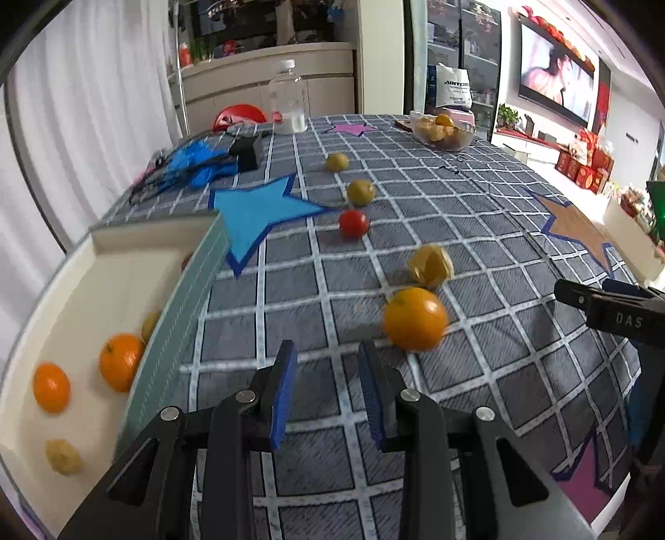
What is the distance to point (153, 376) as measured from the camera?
4.21 inches

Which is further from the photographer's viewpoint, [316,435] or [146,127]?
[146,127]

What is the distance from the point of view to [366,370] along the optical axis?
0.10 metres

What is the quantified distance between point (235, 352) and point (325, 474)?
0.09 meters

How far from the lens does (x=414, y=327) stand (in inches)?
4.45

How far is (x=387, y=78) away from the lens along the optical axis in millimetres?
1106

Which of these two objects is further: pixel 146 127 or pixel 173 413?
pixel 146 127

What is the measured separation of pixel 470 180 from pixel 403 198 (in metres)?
0.13

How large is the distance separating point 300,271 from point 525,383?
6.81 inches

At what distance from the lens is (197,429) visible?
60mm

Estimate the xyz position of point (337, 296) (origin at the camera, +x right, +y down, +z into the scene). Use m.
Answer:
(0.007, 0.008, 0.167)

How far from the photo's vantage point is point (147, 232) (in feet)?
0.67

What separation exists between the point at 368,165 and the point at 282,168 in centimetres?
11.5

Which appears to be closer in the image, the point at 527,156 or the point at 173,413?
the point at 173,413

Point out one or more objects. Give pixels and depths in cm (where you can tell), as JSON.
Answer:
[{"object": "pale husked fruit", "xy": [62, 456]}, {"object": "papery yellow husked fruit", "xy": [430, 266], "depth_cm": 15.4}, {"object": "counter", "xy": [478, 199], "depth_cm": 24.9}, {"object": "glossy red tomato", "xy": [353, 224], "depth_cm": 20.1}, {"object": "white box", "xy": [157, 232], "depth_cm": 20.3}]

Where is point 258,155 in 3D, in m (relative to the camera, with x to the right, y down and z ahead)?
(-0.097, -0.184, 0.325)

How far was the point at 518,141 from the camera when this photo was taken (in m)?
1.72

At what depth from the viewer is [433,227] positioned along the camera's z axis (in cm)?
21.4
